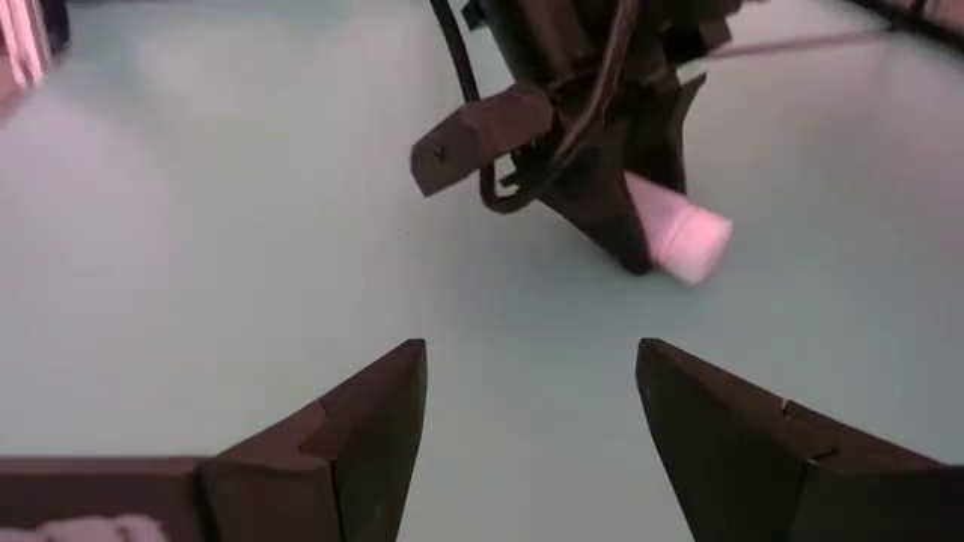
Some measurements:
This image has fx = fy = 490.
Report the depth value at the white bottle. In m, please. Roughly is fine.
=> It's roughly 0.21 m from the lens.
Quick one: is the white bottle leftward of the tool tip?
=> no
